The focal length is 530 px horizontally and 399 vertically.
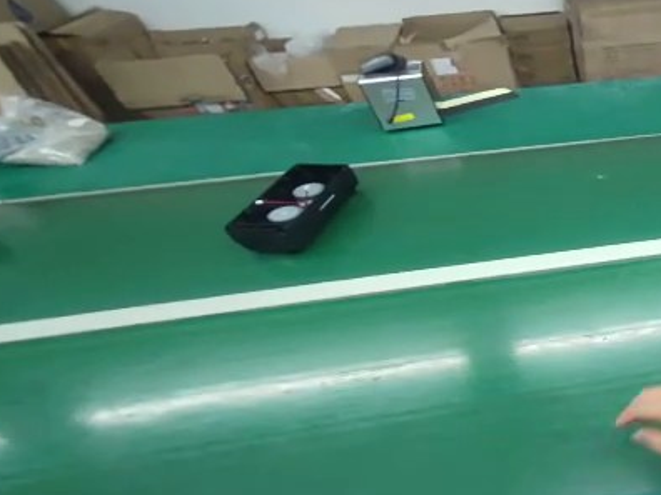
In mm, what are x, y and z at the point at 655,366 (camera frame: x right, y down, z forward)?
(348, 197, 561)

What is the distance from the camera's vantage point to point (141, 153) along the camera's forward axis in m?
1.619

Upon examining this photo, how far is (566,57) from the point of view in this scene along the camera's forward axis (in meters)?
2.799

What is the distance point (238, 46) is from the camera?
3.575 meters

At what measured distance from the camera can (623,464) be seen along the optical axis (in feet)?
1.667

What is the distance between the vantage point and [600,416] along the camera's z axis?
556 millimetres

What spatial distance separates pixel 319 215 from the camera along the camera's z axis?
1004mm

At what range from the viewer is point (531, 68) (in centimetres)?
302.8

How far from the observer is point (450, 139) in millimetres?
1227

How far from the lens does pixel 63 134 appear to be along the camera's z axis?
162.6 centimetres
